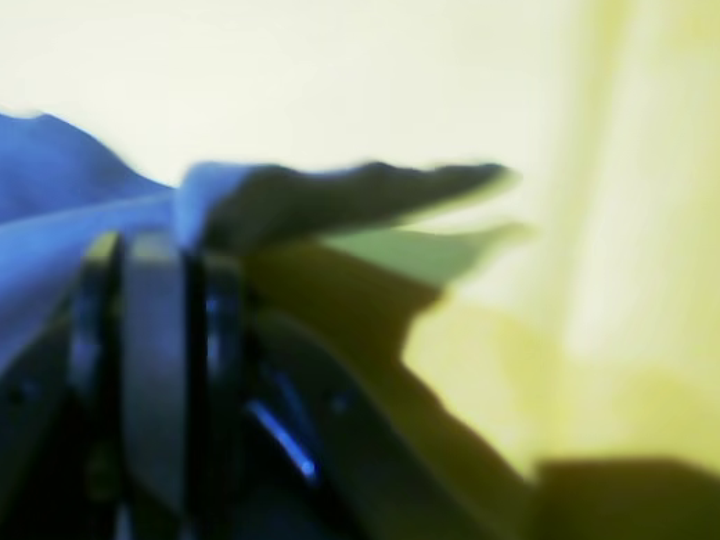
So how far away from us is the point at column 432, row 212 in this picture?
~21.1 centimetres
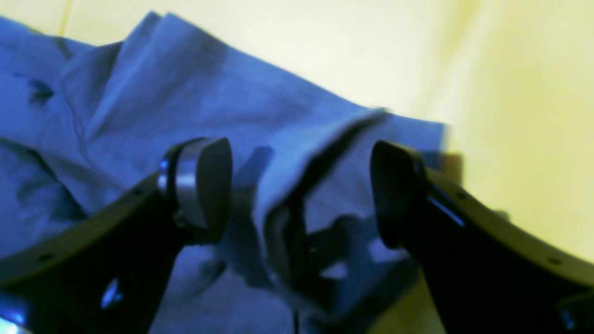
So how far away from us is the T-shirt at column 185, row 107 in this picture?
~14.3 centimetres
